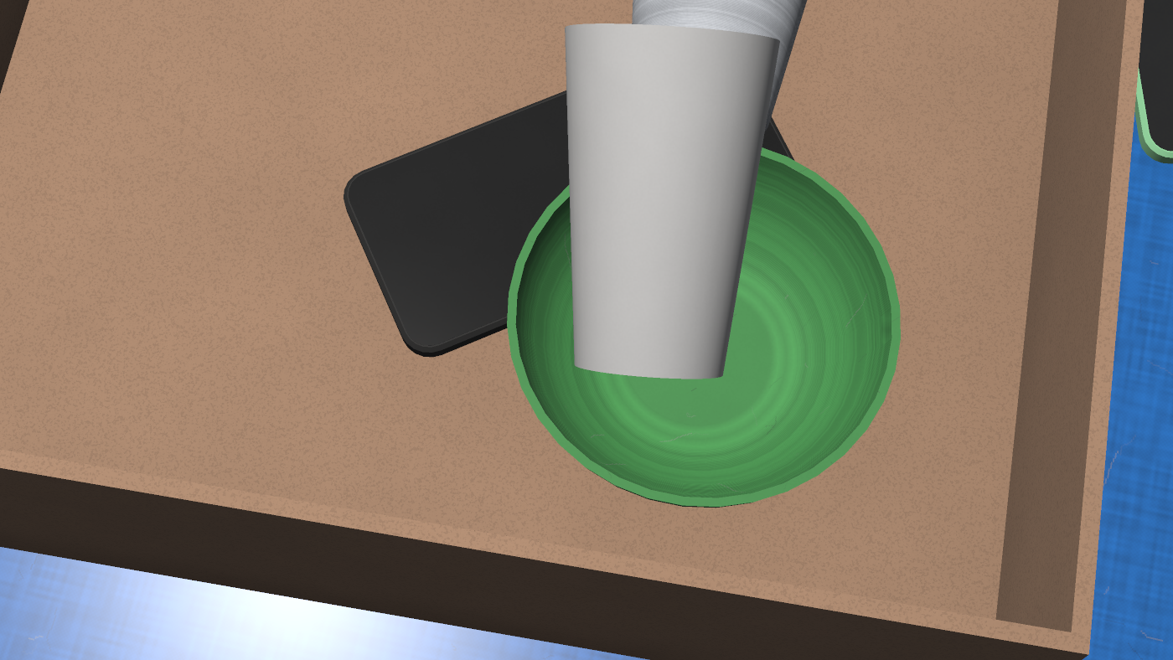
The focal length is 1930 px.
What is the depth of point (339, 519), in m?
0.550
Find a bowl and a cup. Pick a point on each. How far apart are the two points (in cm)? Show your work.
Bowl: at (777, 363), depth ≈ 68.3 cm
Cup: at (661, 190), depth ≈ 59.8 cm
Difference in the image plane ≈ 7.1 cm
Depth difference = 68.3 − 59.8 = 8.5 cm
Distance = √(difference in the image plane² + depth difference²) = √(7.1² + 8.5²) = 11.1 cm
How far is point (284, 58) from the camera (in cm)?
73.2
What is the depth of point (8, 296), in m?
0.698
